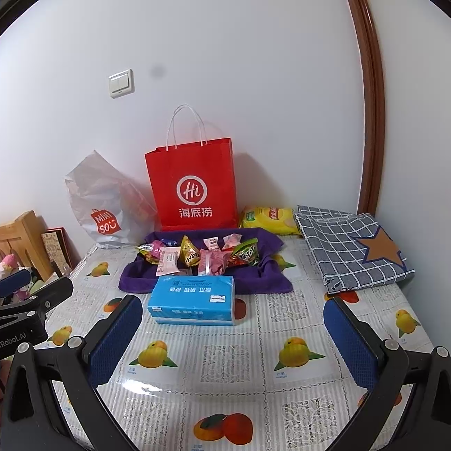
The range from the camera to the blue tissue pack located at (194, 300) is 35.9cm.
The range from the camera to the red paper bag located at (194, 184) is 54.6cm.
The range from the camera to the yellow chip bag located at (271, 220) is 62.1cm.
